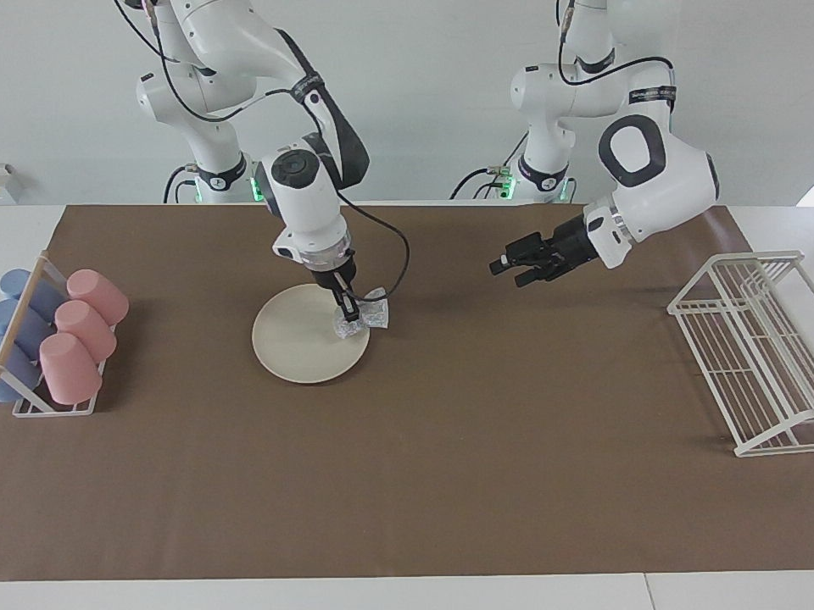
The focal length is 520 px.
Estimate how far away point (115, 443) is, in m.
0.899
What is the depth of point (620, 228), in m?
0.761
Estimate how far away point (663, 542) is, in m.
0.819
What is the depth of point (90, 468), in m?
0.871
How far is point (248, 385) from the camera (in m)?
0.967
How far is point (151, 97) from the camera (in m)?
1.070
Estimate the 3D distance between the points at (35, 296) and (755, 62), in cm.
208.8
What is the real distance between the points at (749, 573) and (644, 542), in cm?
15.6
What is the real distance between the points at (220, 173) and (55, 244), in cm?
39.6
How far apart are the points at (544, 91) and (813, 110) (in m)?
1.371
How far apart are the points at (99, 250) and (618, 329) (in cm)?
111.9
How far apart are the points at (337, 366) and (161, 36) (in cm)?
70.0
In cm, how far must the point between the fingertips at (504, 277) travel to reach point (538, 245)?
11.6
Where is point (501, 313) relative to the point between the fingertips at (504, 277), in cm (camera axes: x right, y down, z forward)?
3.3, 6.5, 16.6
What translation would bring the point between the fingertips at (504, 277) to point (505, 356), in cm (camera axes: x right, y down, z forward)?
2.8, 14.8, 10.6
